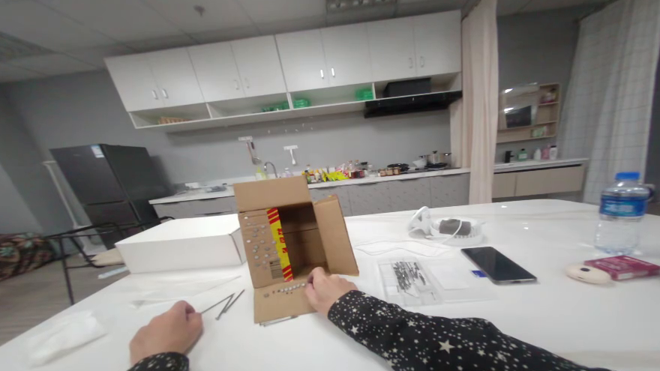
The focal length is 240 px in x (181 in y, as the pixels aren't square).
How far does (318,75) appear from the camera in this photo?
92.33 inches

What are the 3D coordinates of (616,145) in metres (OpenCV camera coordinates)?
(2.687, -0.499, 2.085)

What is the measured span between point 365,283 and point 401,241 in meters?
0.269

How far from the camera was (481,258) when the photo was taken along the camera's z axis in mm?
501

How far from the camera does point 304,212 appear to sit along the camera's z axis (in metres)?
0.616

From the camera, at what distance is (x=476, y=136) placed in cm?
211.7

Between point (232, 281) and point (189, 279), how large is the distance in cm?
15.6

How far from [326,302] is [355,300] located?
0.053 m

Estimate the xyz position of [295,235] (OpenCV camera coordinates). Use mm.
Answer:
(-93, 184, 642)

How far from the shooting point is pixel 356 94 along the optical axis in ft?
8.121

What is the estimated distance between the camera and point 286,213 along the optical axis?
0.620 metres

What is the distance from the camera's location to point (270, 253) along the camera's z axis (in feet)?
1.536

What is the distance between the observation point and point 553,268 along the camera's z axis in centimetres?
42.6

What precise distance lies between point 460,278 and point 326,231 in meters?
0.303

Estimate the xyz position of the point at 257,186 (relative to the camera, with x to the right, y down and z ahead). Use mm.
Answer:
(-143, 4, 487)

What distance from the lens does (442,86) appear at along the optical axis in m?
2.367
